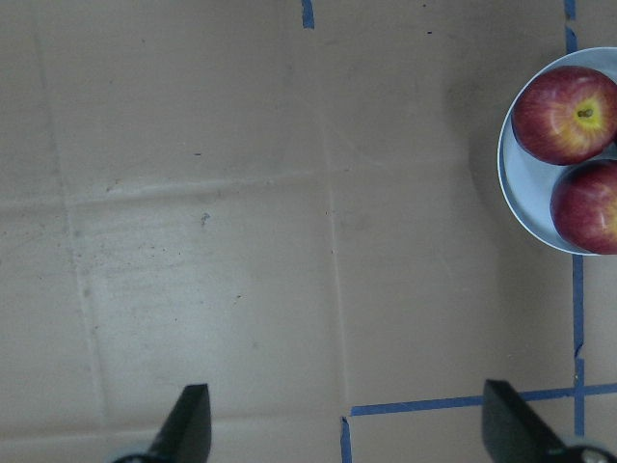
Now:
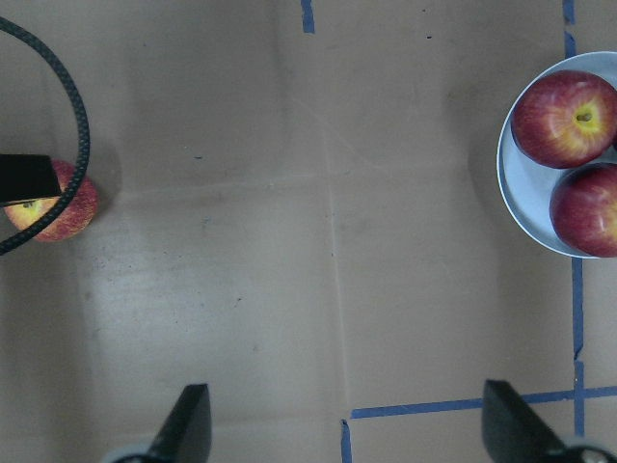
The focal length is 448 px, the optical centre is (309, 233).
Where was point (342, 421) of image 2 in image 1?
[342, 418]
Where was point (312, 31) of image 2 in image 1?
[312, 26]
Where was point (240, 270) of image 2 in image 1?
[239, 267]
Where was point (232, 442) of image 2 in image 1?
[232, 439]
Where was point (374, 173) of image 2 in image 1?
[374, 169]
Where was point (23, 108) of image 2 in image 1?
[21, 104]
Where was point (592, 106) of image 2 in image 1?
[593, 102]
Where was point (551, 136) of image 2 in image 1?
[552, 132]
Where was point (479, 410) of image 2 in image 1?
[480, 407]
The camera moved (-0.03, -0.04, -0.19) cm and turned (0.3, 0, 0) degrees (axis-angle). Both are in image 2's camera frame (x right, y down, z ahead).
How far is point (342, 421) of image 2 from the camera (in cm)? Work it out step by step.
In image 1: (342, 418)
Lens distortion: small
Corrected for the turn = (342, 418) rotated by (-0.3, 0, 0) degrees = (342, 421)
Parallax in x = 342 - 342 = 0 px, too small to triangulate
Depth: about 45.4 cm
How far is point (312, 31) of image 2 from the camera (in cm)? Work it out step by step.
In image 1: (312, 26)
Lens distortion: small
Corrected for the turn = (312, 26) rotated by (-0.3, 0, 0) degrees = (312, 29)
Parallax in y = 29 - 31 = -2 px, too small to triangulate
Depth: about 40.5 cm
